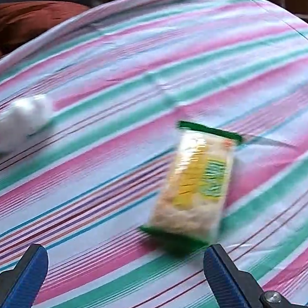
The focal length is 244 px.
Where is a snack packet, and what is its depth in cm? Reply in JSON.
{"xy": [191, 191], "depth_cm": 17.8}
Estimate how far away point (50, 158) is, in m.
0.234
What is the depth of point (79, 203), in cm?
20.8
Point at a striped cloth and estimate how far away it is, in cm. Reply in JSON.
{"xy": [115, 69], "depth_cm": 28.3}
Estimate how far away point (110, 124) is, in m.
0.245
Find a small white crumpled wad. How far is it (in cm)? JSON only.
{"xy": [21, 126], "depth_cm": 22.9}
